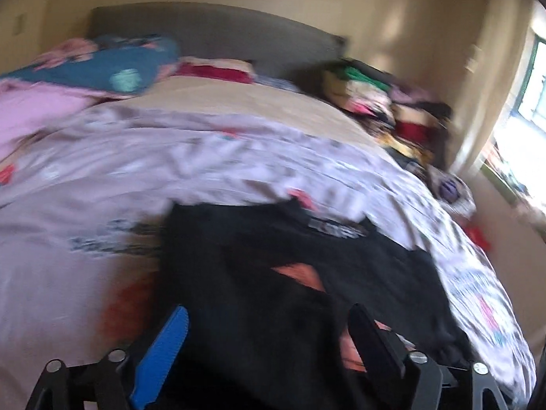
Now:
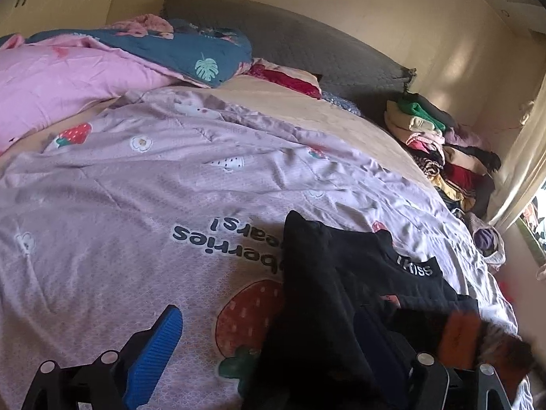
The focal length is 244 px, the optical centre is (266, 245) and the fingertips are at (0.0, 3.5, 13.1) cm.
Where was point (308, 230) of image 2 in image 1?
[185, 214]
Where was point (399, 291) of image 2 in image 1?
[315, 257]
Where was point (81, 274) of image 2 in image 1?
[7, 296]
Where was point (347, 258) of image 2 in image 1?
[244, 233]
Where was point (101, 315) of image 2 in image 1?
[20, 328]
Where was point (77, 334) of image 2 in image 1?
[7, 348]
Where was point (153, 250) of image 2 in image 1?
[54, 264]
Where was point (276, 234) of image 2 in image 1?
[166, 224]
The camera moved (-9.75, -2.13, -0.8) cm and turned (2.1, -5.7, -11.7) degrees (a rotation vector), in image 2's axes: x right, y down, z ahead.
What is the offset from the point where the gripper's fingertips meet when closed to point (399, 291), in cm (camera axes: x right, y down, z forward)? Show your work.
In image 1: (315, 257)
Lens distortion: too large to triangulate
Depth by eye ~ 28.4 cm
Right of the camera ~ 17.7 cm
Down from the camera ~ 6.0 cm
From the fingertips = (right, down, depth) - fingertips = (17.7, 6.0, 28.4) - (0.0, 3.5, 13.1) = (17.7, 2.5, 15.3) cm
If I closed now, would that point be between the fingertips? no
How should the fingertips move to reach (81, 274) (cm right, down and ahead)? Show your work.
In image 1: (7, 296)
Lens distortion: too large to triangulate
Depth by eye ~ 16.8 cm
Right of the camera ~ -16.3 cm
Down from the camera ~ 2.6 cm
From the fingertips = (right, down, depth) - fingertips = (-16.3, 2.6, 16.8) - (0.0, 3.5, 13.1) = (-16.3, -0.9, 3.7) cm
If I closed now, would that point be between the fingertips? no
